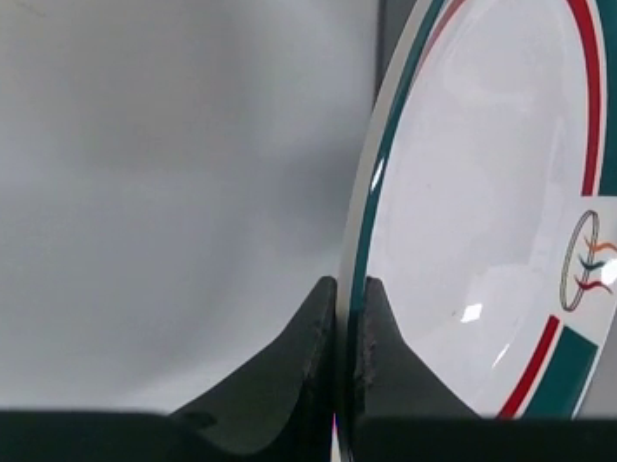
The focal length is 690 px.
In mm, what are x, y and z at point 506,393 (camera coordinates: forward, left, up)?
(238, -70, -58)

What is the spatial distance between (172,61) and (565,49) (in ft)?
0.61

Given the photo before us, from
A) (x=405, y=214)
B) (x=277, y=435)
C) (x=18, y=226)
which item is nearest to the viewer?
(x=277, y=435)

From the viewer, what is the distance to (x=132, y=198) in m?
0.32

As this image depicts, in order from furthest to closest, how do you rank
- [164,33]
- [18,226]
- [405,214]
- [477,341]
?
[164,33] → [18,226] → [477,341] → [405,214]

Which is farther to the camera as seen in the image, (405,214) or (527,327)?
(527,327)

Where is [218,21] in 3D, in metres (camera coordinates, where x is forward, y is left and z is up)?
(0.355, 0.046, 0.108)

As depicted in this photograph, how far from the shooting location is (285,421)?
0.07 metres

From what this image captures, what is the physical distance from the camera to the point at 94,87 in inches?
11.46

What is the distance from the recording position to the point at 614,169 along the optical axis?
0.25 m

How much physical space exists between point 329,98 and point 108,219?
0.683ft

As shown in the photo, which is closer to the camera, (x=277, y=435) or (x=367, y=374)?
(x=277, y=435)

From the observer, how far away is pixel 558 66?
21.8 centimetres

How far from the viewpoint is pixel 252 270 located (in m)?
0.41

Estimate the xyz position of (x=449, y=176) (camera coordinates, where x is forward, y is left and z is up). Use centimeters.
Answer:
(19.3, -4.1, 1.6)

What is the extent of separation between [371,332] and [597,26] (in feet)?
0.54

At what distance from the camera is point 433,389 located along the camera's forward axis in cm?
8.4

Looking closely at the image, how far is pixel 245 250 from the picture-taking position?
397mm

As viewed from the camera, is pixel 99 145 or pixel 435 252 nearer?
pixel 435 252

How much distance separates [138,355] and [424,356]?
6.80 inches

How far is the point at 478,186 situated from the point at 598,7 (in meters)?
0.07

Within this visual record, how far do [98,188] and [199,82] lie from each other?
8.2 centimetres

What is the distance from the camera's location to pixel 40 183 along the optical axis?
274mm
